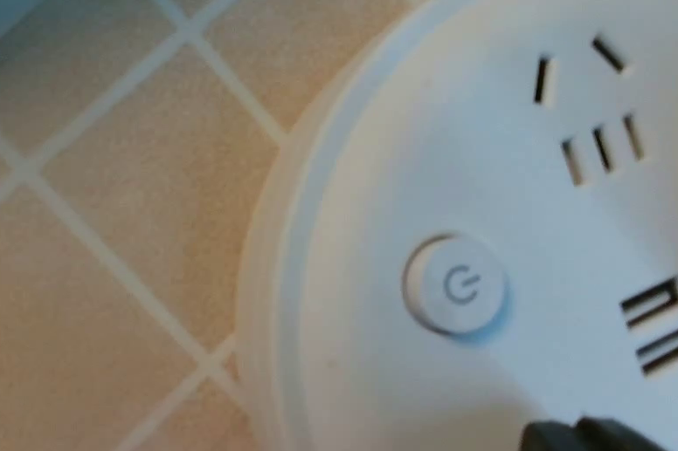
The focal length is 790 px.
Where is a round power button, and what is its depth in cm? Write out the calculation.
Pixel: (454, 290)
Edge pixels: (404, 284), (506, 284)
Size in pixels = 506 - 404 = 102 px
Actual size: about 1.6 cm
Distance from the camera = focal length * actual size / size in pixels = 790 * 1.6 / 102 = 12.4 cm
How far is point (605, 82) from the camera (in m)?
0.13
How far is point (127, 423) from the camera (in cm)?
14.0
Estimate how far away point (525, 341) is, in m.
0.13
